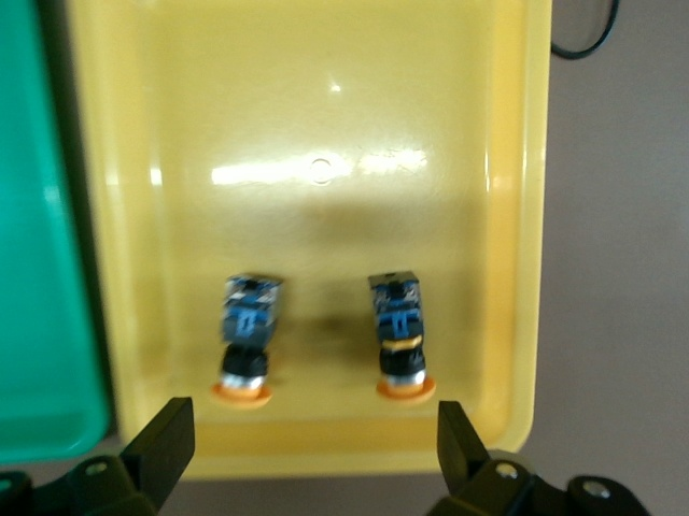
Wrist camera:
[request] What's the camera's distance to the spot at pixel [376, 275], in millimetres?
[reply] The camera is 277 mm from the spot at pixel [376, 275].
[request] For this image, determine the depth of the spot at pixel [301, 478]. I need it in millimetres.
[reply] It's about 302 mm away.
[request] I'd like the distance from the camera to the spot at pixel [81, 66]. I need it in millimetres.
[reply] The depth is 233 mm.
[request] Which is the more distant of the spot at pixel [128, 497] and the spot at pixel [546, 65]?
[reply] The farther one is the spot at pixel [546, 65].
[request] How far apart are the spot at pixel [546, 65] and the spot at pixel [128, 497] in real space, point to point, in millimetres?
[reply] Somewhere around 270 mm.
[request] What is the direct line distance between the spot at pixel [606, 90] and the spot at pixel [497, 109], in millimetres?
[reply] ~74 mm
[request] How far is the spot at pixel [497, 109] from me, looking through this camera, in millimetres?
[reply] Looks like 257 mm.
